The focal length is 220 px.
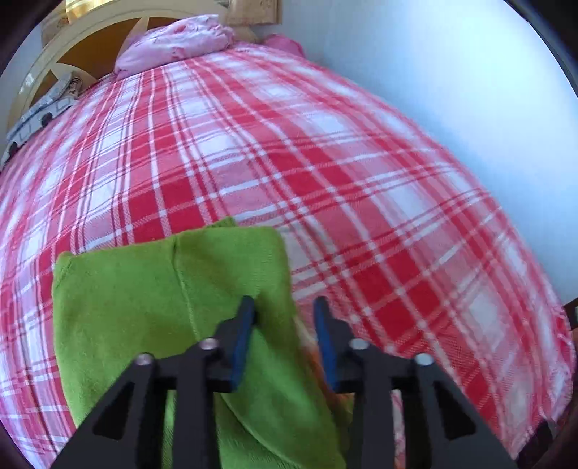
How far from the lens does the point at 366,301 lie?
0.551ft

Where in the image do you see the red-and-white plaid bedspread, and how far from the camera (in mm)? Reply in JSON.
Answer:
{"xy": [326, 162], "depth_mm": 249}

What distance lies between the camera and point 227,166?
0.764 ft

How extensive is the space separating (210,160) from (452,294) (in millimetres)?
307

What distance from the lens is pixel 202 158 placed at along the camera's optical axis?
23.8cm

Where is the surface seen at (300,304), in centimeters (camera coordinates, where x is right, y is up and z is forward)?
(1.4, -4.4, 16.3)

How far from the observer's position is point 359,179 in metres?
0.240

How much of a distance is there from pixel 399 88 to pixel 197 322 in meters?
1.439

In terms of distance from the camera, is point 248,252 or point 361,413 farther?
point 248,252

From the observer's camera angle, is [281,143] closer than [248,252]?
No

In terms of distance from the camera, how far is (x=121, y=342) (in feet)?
0.346

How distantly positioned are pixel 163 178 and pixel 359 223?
0.222 m

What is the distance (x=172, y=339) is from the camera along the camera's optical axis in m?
0.116

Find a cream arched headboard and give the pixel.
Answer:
[71,47]

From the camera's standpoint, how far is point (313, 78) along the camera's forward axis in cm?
42.8

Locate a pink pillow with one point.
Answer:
[177, 44]

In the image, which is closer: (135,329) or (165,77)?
(135,329)

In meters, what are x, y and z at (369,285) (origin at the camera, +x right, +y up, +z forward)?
(0.073, -0.033, 0.175)

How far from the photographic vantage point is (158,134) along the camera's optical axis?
10.68 inches

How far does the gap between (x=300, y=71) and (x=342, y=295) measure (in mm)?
598

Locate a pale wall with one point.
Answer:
(451, 90)
